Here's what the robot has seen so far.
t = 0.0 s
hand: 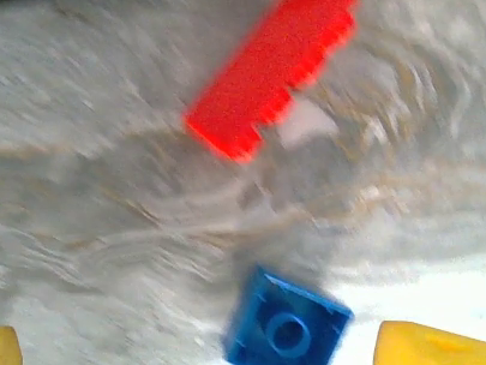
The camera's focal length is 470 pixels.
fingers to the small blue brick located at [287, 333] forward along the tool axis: 49 mm.
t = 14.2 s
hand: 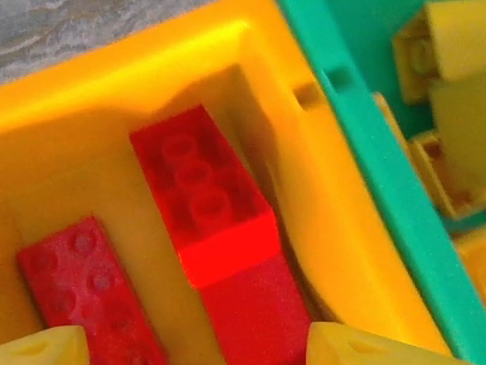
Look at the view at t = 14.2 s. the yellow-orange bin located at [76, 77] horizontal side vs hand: Left.
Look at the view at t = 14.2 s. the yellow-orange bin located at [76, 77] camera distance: 125 mm.
